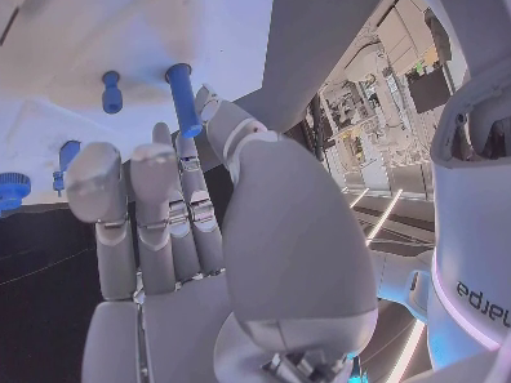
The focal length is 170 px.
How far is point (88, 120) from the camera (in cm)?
11.5
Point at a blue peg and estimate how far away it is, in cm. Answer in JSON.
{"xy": [183, 99], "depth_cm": 11.4}
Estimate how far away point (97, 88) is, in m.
0.095
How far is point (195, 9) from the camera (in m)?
0.087
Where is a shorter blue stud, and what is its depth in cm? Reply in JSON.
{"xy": [111, 90], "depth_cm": 8.8}
